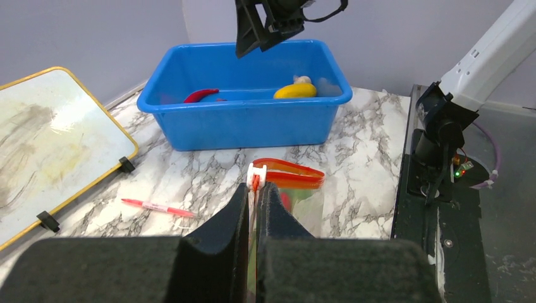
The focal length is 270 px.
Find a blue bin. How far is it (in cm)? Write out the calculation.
Location: (253, 120)
Endpoints: (137, 99), (351, 89)
Size in pixels = sqrt((351 - 137)^2 + (99 - 89)^2) = 214 px
True size ≈ 38.8 cm
Depth = focal length * true size / size in pixels = 270 * 38.8 / 214 = 49.0 cm
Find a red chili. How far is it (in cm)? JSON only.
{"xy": [198, 95], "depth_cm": 70.5}
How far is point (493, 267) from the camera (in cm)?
37.4
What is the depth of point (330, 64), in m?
0.591
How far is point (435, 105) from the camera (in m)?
0.433
